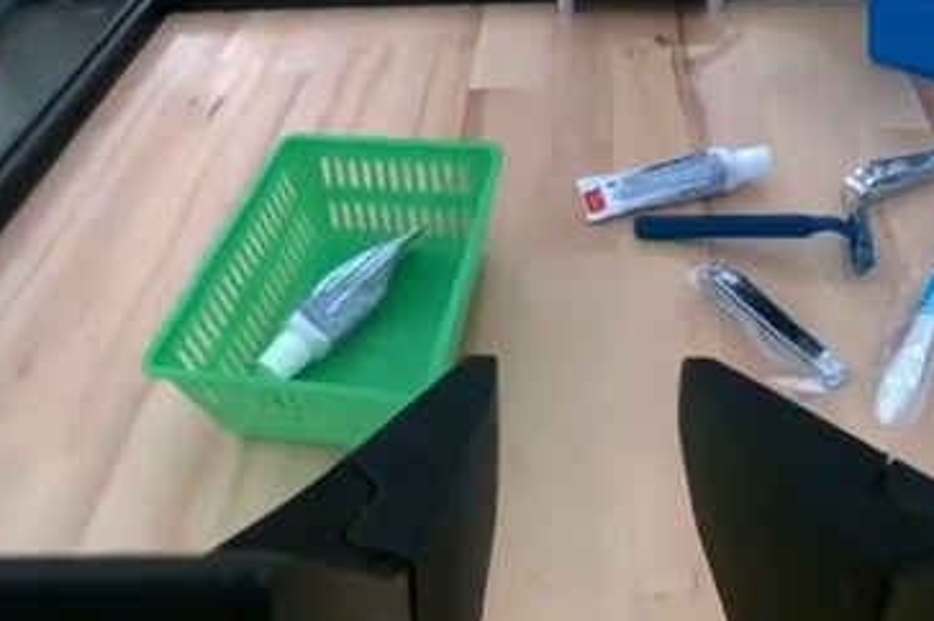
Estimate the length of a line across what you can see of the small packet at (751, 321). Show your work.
Physical span ≈ 8.2 cm
Opposite edges: (693, 269), (826, 388)
Span in pixels = √((826 − 693)² + (388 − 269)²) = 178 px
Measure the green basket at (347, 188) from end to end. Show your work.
Physical span ≈ 15.8 cm
Opposite edges: (249, 433), (436, 141)
Span in pixels = √((436 − 249)² + (433 − 141)²) = 347 px
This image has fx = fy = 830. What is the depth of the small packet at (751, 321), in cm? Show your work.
Distance from the camera = focal length × physical span ÷ span in pixels = 830 × 8.2 ÷ 178 = 38.2 cm
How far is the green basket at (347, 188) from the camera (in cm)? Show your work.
Distance from the camera = focal length × physical span ÷ span in pixels = 830 × 15.8 ÷ 347 = 37.8 cm
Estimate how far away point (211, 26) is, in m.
0.623
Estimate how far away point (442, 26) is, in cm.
59.9
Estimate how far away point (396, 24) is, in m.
0.606
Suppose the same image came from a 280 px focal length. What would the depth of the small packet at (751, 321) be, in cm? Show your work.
Distance from the camera = focal length × physical span ÷ span in pixels = 280 × 8.2 ÷ 178 = 12.9 cm
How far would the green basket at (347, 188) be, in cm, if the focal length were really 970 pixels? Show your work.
Distance from the camera = focal length × physical span ÷ span in pixels = 970 × 15.8 ÷ 347 = 44.2 cm
